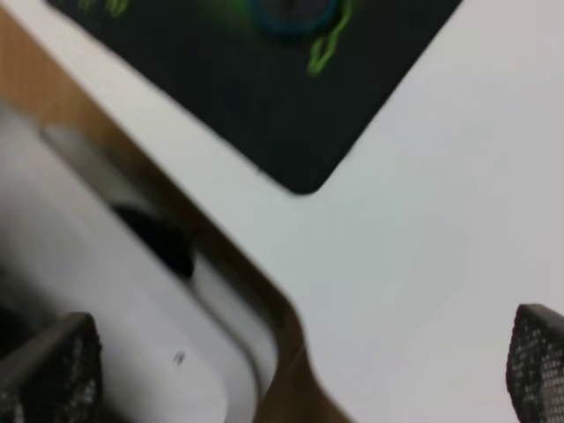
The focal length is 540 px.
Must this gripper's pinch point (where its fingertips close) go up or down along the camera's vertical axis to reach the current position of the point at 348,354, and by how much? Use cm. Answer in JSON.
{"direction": "down", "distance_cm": 6.3}

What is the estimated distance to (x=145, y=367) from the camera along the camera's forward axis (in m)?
0.562

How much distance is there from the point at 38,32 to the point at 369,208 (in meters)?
0.261

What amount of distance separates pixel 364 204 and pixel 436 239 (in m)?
0.051

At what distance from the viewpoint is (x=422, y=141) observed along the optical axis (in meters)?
0.347

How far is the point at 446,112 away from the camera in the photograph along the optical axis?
0.346 meters

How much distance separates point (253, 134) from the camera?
0.362 metres

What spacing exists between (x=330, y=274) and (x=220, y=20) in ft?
0.610

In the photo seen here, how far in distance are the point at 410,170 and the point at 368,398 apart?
5.91 inches

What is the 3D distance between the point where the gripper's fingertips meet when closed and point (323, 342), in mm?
241

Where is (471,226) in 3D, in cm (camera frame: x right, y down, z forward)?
(12.0, 1.0, 34.3)

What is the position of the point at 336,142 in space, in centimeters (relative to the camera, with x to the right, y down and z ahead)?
(3.5, -4.6, 35.5)

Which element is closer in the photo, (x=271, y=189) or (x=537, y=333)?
(x=537, y=333)

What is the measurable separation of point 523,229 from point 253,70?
202mm

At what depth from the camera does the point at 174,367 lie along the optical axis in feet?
1.830

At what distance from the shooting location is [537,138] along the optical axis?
0.340m

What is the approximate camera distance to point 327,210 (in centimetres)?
35.5

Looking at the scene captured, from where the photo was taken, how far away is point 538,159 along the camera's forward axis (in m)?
0.340

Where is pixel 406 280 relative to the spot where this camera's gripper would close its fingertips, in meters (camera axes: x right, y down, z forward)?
(0.077, 0.015, 0.228)

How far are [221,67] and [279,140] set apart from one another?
0.064 meters

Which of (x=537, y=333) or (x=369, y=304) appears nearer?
(x=537, y=333)

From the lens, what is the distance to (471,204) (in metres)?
0.343

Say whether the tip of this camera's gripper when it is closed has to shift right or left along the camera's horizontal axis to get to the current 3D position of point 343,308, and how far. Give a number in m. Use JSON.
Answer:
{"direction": "right", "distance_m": 0.037}

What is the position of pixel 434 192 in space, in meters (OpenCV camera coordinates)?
(0.097, -0.012, 0.346)
